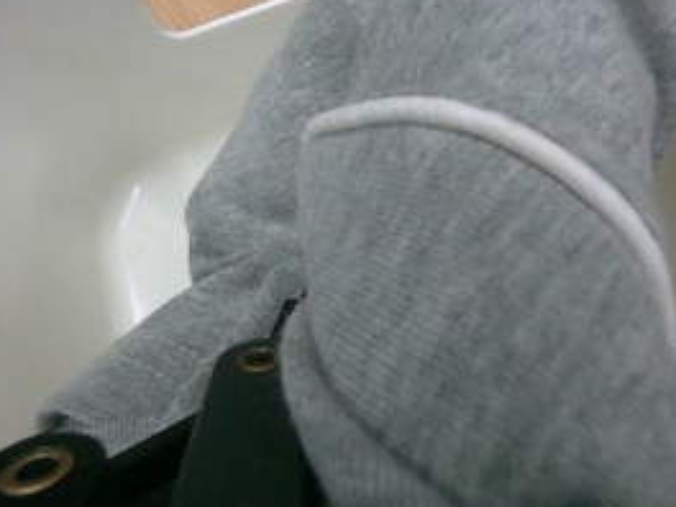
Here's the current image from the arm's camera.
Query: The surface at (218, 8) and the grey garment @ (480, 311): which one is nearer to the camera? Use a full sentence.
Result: Between the surface at (218, 8) and the grey garment @ (480, 311), the one more in the foreground is the grey garment @ (480, 311).
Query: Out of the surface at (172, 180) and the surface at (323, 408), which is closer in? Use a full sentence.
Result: In this photo, of the surface at (172, 180) and the surface at (323, 408), the one closer to the camera is the surface at (323, 408).
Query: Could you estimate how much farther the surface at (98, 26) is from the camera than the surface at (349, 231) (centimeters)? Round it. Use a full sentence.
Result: The difference in camera distance, the surface at (98, 26) minus the surface at (349, 231), is 10 cm.
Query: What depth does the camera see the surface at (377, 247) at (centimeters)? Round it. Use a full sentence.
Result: In this image, the depth of the surface at (377, 247) is roughly 7 cm.
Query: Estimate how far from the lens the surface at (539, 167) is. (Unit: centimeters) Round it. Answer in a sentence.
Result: The distance from the camera to the surface at (539, 167) comes out to 6 cm.
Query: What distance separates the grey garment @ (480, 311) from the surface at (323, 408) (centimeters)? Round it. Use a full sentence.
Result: In the real scene, the grey garment @ (480, 311) and the surface at (323, 408) are separated by 2 cm, point to point.
